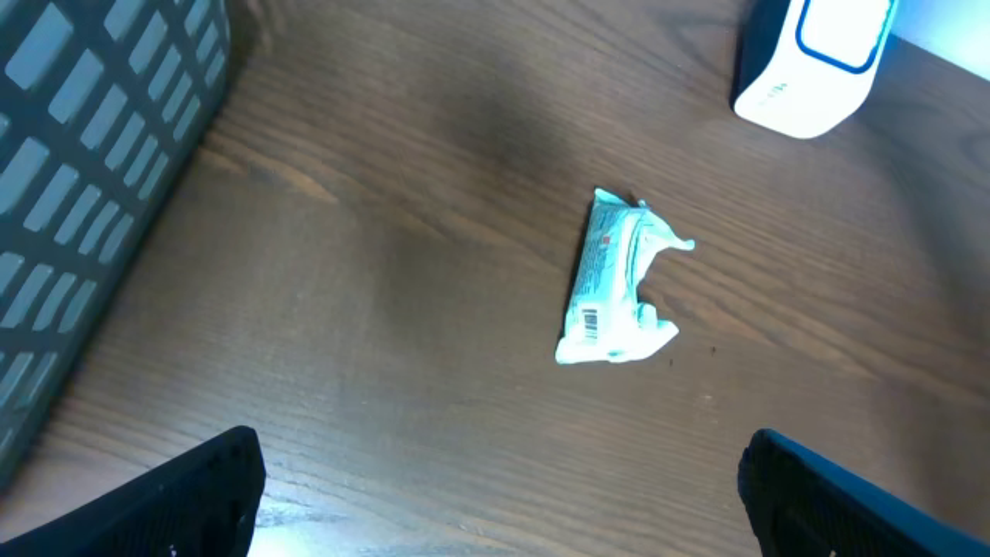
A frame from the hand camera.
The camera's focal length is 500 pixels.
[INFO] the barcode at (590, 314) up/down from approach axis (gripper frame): 9.7 cm down
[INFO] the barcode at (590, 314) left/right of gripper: right
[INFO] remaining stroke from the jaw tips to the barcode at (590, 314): 22.2 cm
